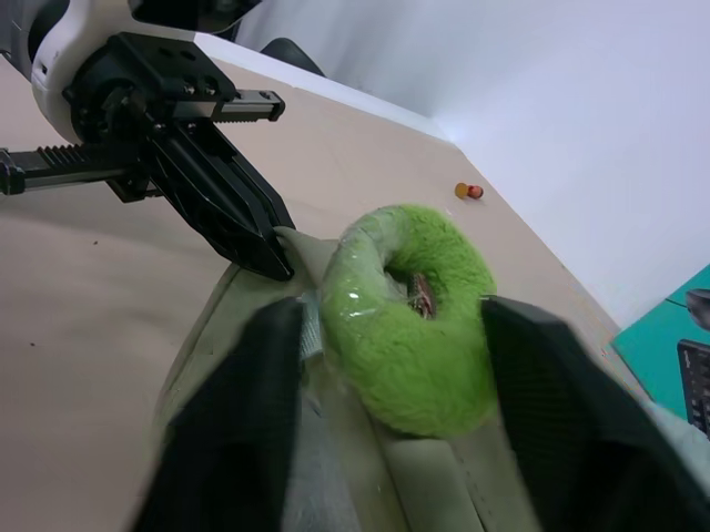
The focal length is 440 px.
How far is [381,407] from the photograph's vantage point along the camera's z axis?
0.093 m

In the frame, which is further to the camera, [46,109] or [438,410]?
[46,109]

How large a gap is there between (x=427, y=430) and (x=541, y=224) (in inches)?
27.89

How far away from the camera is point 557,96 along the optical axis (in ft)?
2.360

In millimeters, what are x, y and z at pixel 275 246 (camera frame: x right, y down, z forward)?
(-25, -7, 153)

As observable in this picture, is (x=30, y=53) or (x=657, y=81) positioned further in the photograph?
(x=657, y=81)

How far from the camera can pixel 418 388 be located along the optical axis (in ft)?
0.303

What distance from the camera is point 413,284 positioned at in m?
0.119

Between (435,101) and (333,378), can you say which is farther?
(435,101)

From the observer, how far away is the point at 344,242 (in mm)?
114

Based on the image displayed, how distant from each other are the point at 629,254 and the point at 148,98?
658 millimetres

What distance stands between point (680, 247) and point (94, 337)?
663mm

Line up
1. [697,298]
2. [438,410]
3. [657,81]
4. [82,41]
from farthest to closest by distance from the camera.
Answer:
1. [657,81]
2. [697,298]
3. [82,41]
4. [438,410]

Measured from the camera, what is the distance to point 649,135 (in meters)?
0.608

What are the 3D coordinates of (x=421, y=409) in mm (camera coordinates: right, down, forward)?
(15, 30, 92)

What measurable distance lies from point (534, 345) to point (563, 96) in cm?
76.7

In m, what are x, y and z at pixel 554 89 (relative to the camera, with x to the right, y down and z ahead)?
(0.345, -0.297, 0.725)

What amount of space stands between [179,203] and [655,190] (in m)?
0.656

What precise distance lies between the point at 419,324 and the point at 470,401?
2.0 cm

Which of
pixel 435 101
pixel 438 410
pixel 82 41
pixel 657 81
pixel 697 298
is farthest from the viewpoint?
pixel 435 101

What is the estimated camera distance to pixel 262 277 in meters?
0.162

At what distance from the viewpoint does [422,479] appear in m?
0.096

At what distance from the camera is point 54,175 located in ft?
0.459
